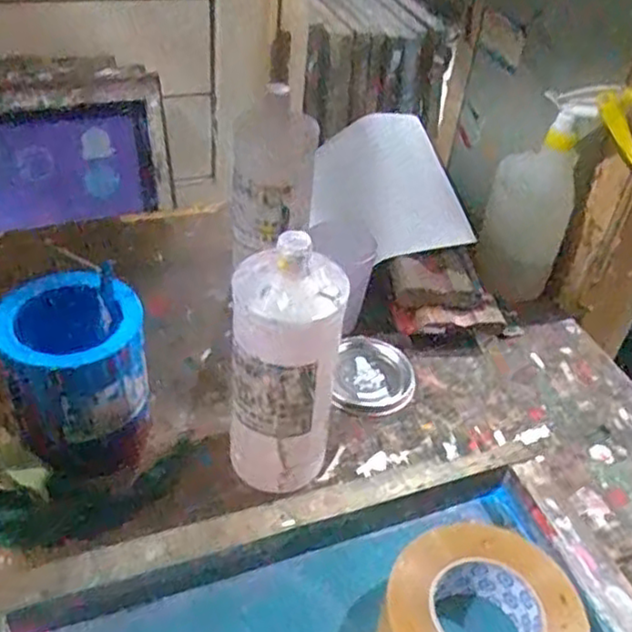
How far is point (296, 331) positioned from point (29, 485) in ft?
0.861

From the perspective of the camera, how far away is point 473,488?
1.983ft

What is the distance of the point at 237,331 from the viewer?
0.516 metres

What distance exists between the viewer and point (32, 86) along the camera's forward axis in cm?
128.1

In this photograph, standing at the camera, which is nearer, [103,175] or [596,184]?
[596,184]

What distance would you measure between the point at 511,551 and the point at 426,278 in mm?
306

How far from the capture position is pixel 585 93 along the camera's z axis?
0.683m

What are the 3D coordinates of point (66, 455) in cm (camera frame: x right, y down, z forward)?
(-20.3, 11.4, 58.2)

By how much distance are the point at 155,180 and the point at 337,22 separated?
56.4cm

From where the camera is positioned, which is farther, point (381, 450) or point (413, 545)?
point (381, 450)

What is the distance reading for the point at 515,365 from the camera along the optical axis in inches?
29.46

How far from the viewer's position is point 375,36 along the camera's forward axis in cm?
168.6

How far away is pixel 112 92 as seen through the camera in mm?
1508

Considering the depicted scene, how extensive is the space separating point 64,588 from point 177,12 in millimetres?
1205

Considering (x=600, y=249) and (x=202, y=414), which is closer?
(x=202, y=414)

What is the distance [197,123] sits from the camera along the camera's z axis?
166.5 cm

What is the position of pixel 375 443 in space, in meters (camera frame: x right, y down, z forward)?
(0.056, 0.119, 0.663)

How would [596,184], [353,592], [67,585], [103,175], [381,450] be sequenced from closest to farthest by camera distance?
[67,585], [353,592], [381,450], [596,184], [103,175]

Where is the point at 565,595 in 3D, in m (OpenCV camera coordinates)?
(0.178, 0.198, 0.503)

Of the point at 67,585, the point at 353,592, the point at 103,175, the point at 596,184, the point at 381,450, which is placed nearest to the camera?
the point at 67,585

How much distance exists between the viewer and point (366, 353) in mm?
731

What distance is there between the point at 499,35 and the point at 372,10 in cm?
93.1

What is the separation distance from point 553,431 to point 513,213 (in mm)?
231
